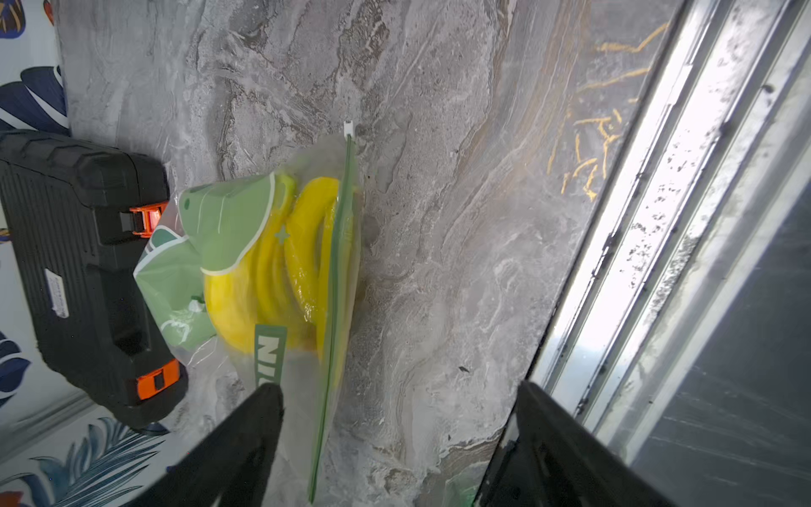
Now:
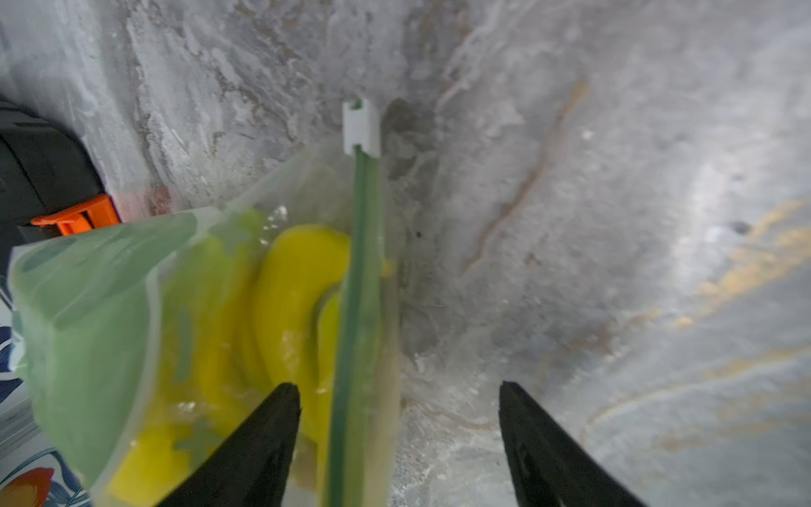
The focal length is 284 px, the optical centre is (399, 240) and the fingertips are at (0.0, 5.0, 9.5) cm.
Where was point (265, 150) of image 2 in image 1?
[299, 151]
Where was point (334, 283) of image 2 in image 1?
[332, 200]
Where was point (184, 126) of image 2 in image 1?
[253, 146]
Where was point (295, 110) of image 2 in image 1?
[317, 132]
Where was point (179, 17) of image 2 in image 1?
[265, 98]
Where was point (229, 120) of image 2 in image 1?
[282, 140]
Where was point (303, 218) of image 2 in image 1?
[315, 176]
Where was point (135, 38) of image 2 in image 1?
[235, 106]
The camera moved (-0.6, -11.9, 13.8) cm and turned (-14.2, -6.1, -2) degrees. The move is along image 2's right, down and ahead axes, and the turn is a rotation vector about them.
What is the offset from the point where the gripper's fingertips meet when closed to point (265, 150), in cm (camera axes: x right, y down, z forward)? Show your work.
In image 1: (299, 151)
Lens distortion: small, but non-square pixels can throw off triangulation
Depth ≈ 13.2 cm
Right of the camera ≈ -6.2 cm
Down from the camera ≈ -3.9 cm
Offset = (right, down, depth) − fingertips = (-6.2, -3.9, 13.2) − (0.0, 5.0, 9.5) = (-6.2, -8.9, 3.7) cm
Between the fingers? no
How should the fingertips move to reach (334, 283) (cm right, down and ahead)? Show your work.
In image 1: (332, 200)
Lens distortion: small
Without the rotation = (332, 200) rotated by (14.2, 6.1, 2) degrees = (363, 124)
Shift in y = 124 − 283 = -159 px
Pixels from centre = 124 − 240 = -116 px
Depth = (focal length × move down − pixels from centre × move ahead) ÷ shift = (284 × (-11.9) − (-116) × 13.8) ÷ (-159) = (-3379.6 − (-1600.8)) ÷ (-159) = -1778.8 ÷ (-159) = 11.2 cm
Right of the camera = (x − centre x) × depth ÷ focal length = (334 − 399) × 11.2 ÷ 284 = -2.6 cm
Down from the camera = (y − centre y) × depth ÷ focal length = (283 − 240) × 11.2 ÷ 284 = 1.7 cm
Offset = (right, down, depth) − fingertips = (-2.6, 1.7, 11.2) − (0.0, 5.0, 9.5) = (-2.6, -3.3, 1.7) cm
Between the fingers? no
